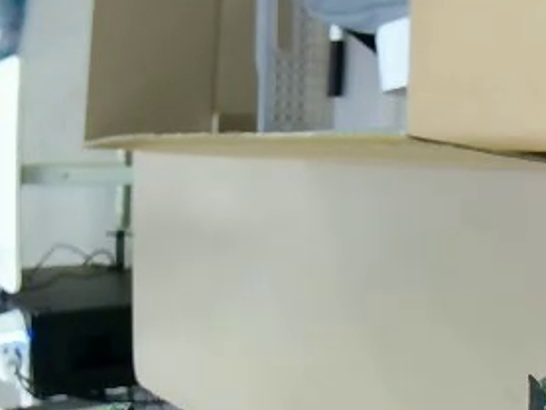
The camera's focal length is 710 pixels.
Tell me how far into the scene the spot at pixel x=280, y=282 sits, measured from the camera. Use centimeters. 72.7
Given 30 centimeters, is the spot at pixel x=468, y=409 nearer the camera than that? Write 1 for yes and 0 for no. 0
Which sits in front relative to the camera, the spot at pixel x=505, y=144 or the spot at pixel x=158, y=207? spot at pixel x=505, y=144
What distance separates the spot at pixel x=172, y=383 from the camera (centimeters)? 90.7
